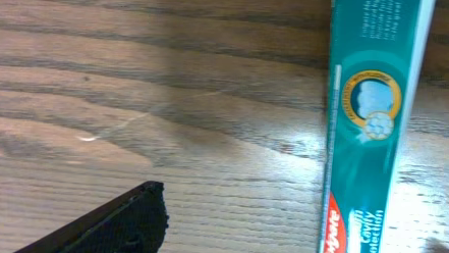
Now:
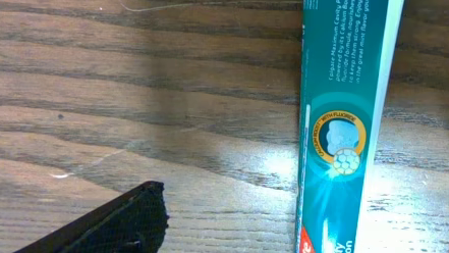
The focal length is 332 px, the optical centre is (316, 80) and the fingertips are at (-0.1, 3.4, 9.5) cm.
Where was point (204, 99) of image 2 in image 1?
[228, 61]
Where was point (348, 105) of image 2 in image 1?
[383, 64]
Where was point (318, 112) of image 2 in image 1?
[349, 72]
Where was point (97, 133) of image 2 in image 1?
[121, 96]
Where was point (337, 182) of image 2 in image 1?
[369, 147]
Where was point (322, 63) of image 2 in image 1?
[354, 19]
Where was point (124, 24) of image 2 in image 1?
out of view
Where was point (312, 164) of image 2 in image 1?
[341, 128]
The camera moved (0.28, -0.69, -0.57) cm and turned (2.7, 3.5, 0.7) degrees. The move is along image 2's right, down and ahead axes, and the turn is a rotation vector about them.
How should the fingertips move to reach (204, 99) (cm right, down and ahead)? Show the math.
Match in image 1: (228, 61)
Lens distortion: small
Corrected for the turn = (228, 61) rotated by (-2.7, -3.5, -0.7) degrees = (206, 78)
Shift in y = 78 − 99 = -21 px
Pixels from centre = 78 − 80 = -2 px
Depth = (focal length × move down − pixels from centre × move ahead) ÷ shift = (332 × (-0.69) − (-2) × (-0.57)) ÷ (-21) = (-229.08 − 1.14) ÷ (-21) = -230.22 ÷ (-21) = 11.0 cm
Right of the camera = (x − centre x) × depth ÷ focal length = (204 − 316) × 11.0 ÷ 332 = -3.7 cm
Down from the camera = (y − centre y) × depth ÷ focal length = (99 − 80) × 11.0 ÷ 332 = 0.6 cm
From the fingertips = (right, down, depth) − fingertips = (-3.7, 0.6, 11.0) − (-0.1, 3.4, 9.5) = (-3.6, -2.8, 1.5) cm
Between the fingers? no
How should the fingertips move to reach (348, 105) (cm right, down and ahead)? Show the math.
Match in image 1: (383, 64)
Lens distortion: small
Corrected for the turn = (383, 64) rotated by (-2.7, -3.5, -0.7) degrees = (362, 79)
Shift in y = 79 − 105 = -26 px
Pixels from centre = 79 − 80 = -1 px
Depth = (focal length × move down − pixels from centre × move ahead) ÷ shift = (332 × (-0.69) − (-1) × (-0.57)) ÷ (-26) = (-229.08 − 0.57) ÷ (-26) = -229.65 ÷ (-26) = 8.8 cm
Right of the camera = (x − centre x) × depth ÷ focal length = (348 − 316) × 8.8 ÷ 332 = 0.8 cm
Down from the camera = (y − centre y) × depth ÷ focal length = (105 − 80) × 8.8 ÷ 332 = 0.7 cm
From the fingertips = (right, down, depth) − fingertips = (0.8, 0.7, 8.8) − (-0.1, 3.4, 9.5) = (0.9, -2.7, -0.7) cm
Between the fingers? no
